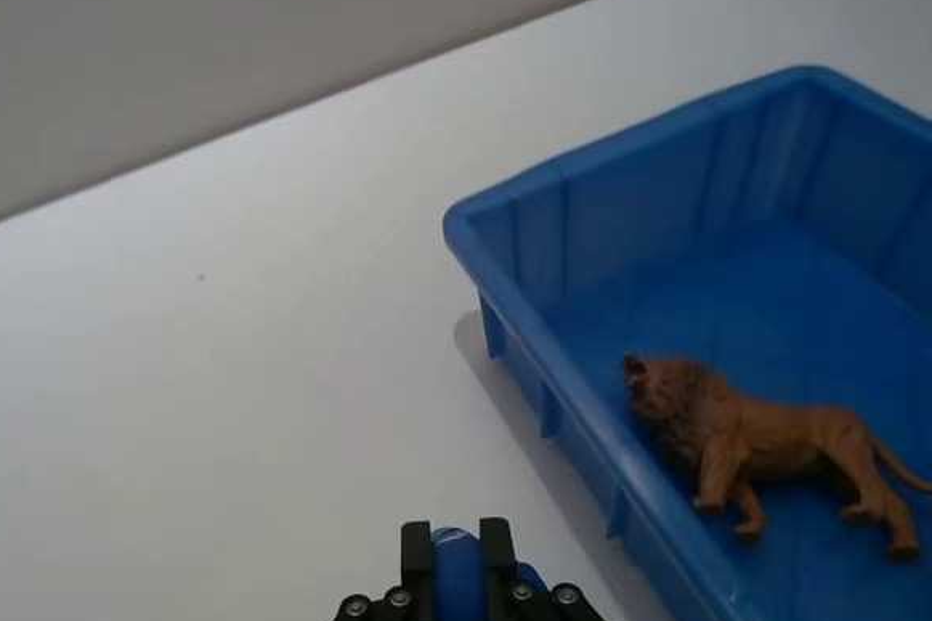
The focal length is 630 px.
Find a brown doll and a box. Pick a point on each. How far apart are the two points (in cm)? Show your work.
Brown doll: pixel (765, 440), depth ≈ 20.2 cm
Box: pixel (610, 145), depth ≈ 24.5 cm
Offset across the image ≈ 11.3 cm
Depth offset = 24.5 - 20.2 = 4.3 cm
Straight-line distance = √(offset across the image² + depth offset²) = √(11.3² + 4.3²) = 12.1 cm
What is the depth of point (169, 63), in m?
0.41
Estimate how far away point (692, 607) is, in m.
0.17
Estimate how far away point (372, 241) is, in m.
0.34
